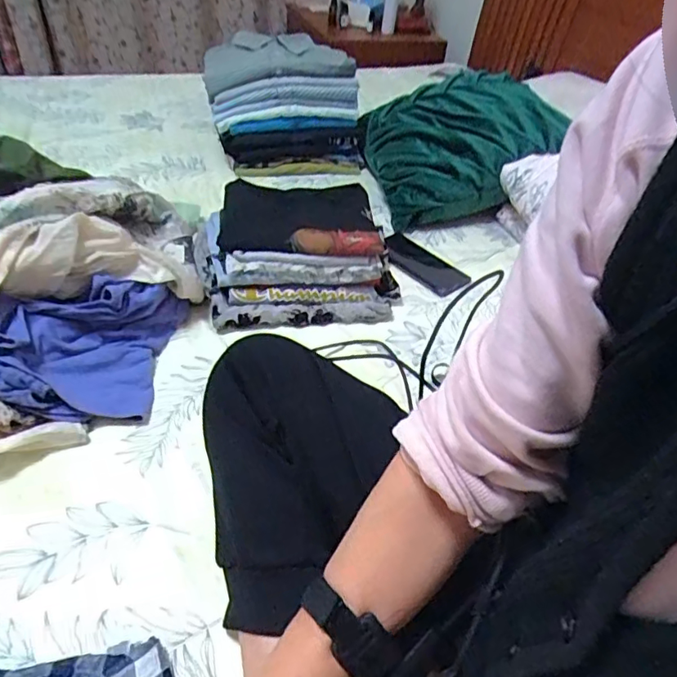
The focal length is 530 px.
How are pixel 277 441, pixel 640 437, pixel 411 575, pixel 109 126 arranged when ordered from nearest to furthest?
pixel 640 437
pixel 411 575
pixel 277 441
pixel 109 126

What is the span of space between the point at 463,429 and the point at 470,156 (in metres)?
0.81

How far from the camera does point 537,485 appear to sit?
0.31 meters

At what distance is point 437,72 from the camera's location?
206.9cm

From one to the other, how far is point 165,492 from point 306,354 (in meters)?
0.20

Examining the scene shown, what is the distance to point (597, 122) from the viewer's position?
0.23 m

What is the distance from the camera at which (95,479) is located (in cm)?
54.7

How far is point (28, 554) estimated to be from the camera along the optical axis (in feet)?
1.59

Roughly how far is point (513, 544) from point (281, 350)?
269 mm

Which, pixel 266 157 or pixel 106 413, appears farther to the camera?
pixel 266 157

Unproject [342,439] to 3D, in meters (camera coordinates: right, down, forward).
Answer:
(0.003, 0.090, 0.474)

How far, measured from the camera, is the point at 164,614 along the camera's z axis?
1.490ft

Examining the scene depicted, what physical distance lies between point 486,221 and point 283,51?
58.5cm

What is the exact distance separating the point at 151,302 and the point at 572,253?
55.9cm

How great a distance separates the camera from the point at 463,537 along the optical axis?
14.12 inches

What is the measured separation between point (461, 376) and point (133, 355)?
0.47m

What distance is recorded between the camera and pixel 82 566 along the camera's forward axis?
482 mm

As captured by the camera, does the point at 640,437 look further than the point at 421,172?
No

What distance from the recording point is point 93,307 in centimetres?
63.6

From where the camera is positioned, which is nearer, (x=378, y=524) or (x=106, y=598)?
(x=378, y=524)

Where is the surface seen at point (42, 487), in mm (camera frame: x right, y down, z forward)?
(-300, 151, 537)

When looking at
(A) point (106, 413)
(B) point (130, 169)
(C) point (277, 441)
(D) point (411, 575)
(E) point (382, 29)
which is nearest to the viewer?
(D) point (411, 575)

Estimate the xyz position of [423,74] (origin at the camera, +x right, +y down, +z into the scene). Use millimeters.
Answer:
(319, -993, 1998)
